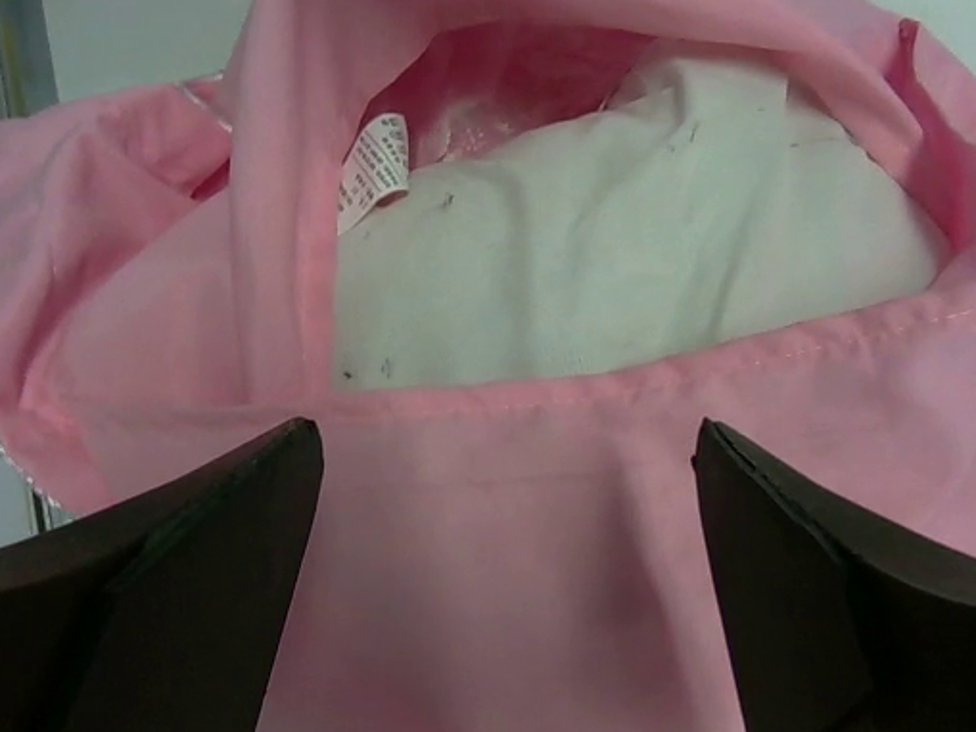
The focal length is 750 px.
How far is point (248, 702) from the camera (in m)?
0.112
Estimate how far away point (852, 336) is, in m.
0.186
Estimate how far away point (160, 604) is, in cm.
8.6
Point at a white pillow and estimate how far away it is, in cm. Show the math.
Location: (702, 213)
Opposite edges: (337, 285), (859, 150)
Apparent size = sqrt((859 - 337)**2 + (285 - 150)**2) = 539 px
Physical size ~ 16.9 cm
Distance = focal length * physical size / apparent size = 750 * 16.9 / 539 = 23.5 cm
